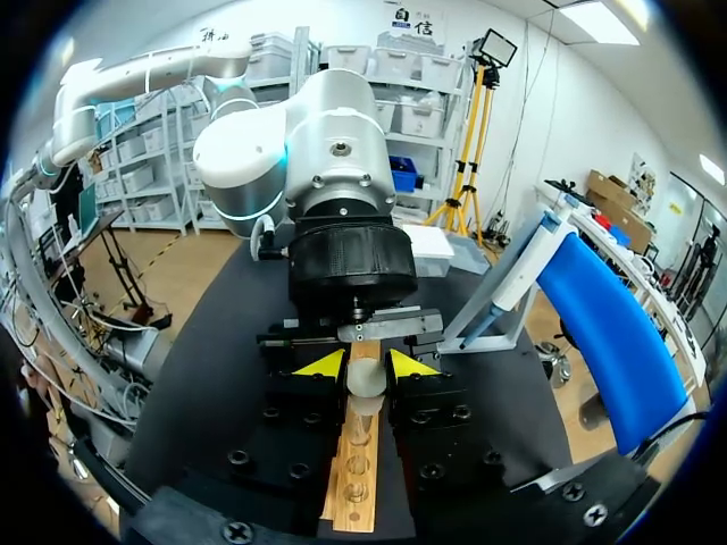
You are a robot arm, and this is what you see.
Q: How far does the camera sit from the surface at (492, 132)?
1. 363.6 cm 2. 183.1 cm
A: 2
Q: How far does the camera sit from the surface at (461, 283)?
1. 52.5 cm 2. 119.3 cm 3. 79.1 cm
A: 1
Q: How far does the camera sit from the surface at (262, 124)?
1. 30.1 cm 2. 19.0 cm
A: 2
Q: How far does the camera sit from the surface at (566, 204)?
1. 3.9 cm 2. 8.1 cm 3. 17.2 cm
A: 3
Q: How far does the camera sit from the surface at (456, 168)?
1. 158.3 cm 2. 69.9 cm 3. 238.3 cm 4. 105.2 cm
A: 1
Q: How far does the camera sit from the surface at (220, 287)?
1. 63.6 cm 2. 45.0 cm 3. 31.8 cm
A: 2
